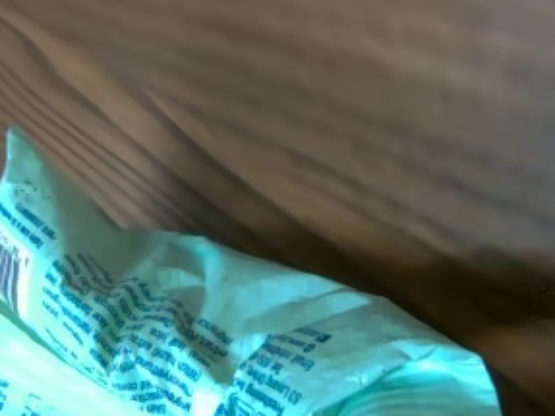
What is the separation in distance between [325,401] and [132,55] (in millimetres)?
132

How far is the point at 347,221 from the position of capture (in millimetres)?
137

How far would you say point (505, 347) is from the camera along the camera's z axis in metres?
0.12

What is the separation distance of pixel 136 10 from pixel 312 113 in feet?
0.23

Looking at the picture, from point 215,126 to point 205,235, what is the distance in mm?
29

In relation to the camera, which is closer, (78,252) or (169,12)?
(78,252)

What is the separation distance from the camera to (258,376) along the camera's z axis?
85 millimetres

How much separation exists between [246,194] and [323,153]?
0.086 feet

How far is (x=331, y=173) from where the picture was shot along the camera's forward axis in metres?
0.14

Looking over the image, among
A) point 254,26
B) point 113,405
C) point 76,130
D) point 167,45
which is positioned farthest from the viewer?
point 76,130

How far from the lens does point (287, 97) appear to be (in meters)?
0.14

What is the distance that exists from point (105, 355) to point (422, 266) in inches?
2.49

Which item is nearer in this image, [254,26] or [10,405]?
[10,405]

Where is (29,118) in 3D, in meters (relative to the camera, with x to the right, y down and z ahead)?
(-0.088, -0.032, 0.224)

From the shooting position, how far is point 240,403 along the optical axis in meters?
0.08

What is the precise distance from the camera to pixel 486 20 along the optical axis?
0.372 ft

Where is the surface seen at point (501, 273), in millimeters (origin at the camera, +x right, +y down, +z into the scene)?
(41, 12, 115)

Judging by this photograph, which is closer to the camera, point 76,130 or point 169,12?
point 169,12

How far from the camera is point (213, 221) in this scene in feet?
0.54

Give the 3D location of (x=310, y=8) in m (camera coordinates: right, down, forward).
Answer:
(0.007, -0.043, 0.139)

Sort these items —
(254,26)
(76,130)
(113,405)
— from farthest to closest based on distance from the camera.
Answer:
(76,130), (254,26), (113,405)

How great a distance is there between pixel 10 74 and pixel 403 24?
6.40 inches

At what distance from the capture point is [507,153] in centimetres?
11.3
